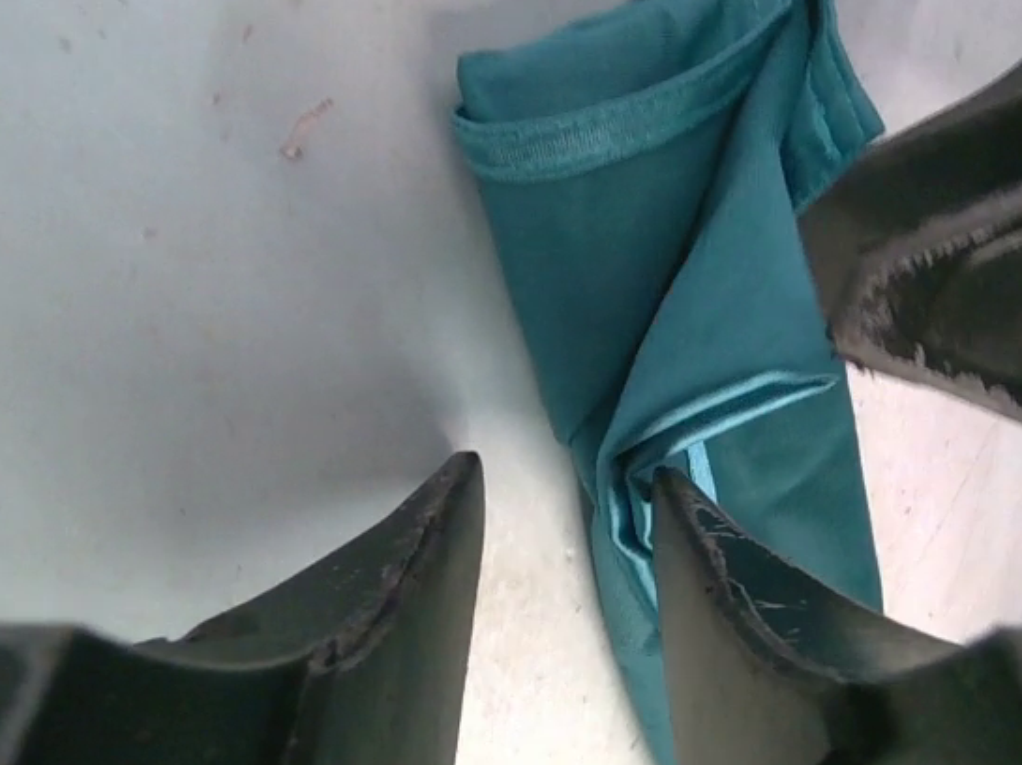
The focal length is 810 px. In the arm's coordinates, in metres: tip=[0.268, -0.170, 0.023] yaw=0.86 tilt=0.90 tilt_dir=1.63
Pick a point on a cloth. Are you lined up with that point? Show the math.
Cloth: at (659, 130)
Where the gripper would land if it went straight down: (507, 459)
Error right in the picture ≈ 0.025 m
Error up in the picture ≈ 0.063 m
Picture right, in the arm's axes = (cos(yaw), sin(yaw)) = (cos(0.86), sin(0.86)) = (0.652, 0.758)
Picture up, in the arm's axes = (-sin(yaw), cos(yaw)) = (-0.758, 0.652)
Move = error right × picture right + error up × picture up = 0.025 × (0.652, 0.758) + 0.063 × (-0.758, 0.652) = (-0.031, 0.060) m
Goal = tip + move = (0.268, -0.170) + (-0.031, 0.060) = (0.237, -0.110) m
Length of the move = √((-0.031)² + 0.060²) = 0.068 m
Lined up (within 0.02 m)? 0.068 ≥ 0.02, so no
